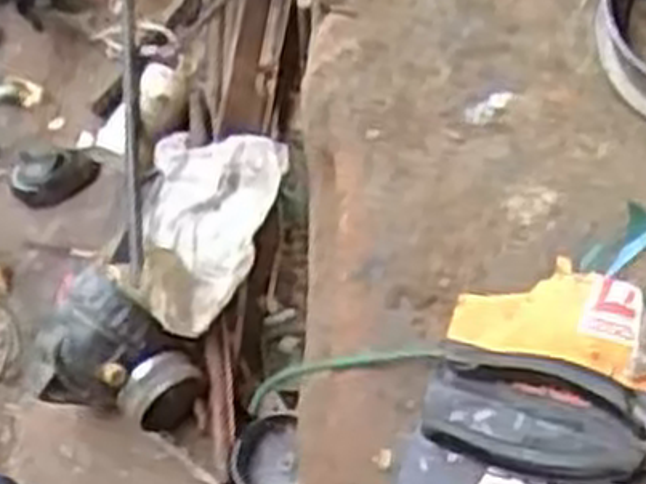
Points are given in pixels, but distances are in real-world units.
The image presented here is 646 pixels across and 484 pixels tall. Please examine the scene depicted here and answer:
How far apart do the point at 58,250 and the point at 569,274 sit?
0.409 m

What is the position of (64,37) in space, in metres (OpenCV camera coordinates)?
(-0.178, -0.143, 0.981)

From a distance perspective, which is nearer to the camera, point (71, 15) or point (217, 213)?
point (217, 213)

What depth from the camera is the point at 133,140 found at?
88.6 cm

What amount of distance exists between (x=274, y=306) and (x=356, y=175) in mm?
157

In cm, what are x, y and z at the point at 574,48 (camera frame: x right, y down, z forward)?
(13.4, -10.3, 67.1)

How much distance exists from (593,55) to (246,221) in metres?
0.259

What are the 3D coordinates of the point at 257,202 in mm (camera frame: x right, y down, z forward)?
(-38, -23, 818)

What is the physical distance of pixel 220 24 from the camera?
94.6 cm

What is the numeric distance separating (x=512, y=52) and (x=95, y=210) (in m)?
0.336

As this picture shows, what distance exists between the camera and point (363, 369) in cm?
61.9

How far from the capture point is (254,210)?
0.816 m

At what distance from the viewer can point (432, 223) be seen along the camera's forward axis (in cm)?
64.8

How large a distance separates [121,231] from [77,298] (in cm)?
8.5

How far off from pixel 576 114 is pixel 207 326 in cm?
26.4

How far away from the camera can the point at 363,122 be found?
27.18 inches

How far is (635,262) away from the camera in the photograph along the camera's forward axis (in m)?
0.594

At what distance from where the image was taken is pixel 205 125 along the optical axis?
865 mm

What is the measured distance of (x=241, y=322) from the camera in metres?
0.820
